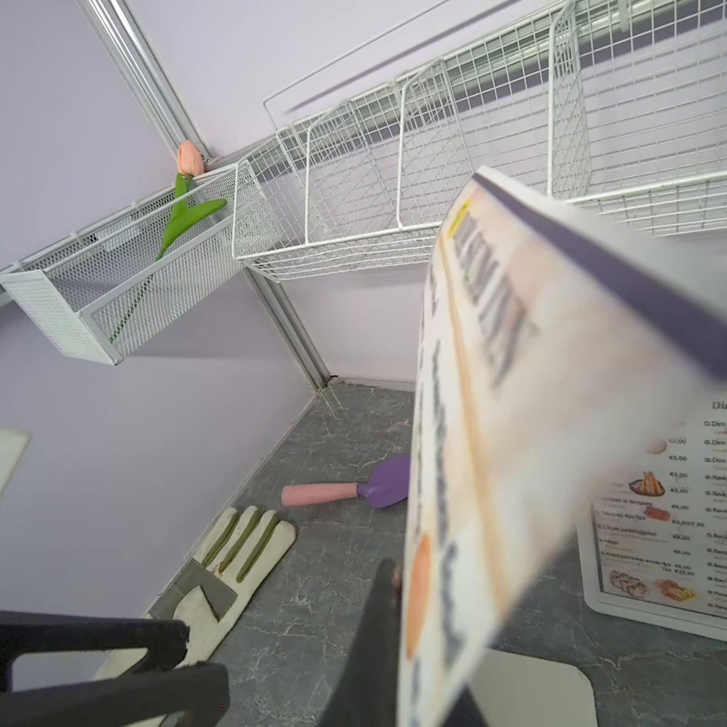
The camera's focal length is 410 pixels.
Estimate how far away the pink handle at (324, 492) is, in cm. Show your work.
Physical size ≈ 10.1 cm
Edges: (282, 496), (356, 490)
Apparent size = √((356 − 282)² + (496 − 490)²) = 74 px
Depth = focal length × physical size ÷ apparent size = 410 × 10.1 ÷ 74 = 56.0 cm
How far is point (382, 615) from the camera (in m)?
0.074
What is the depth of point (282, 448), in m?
0.681
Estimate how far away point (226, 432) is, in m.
0.667
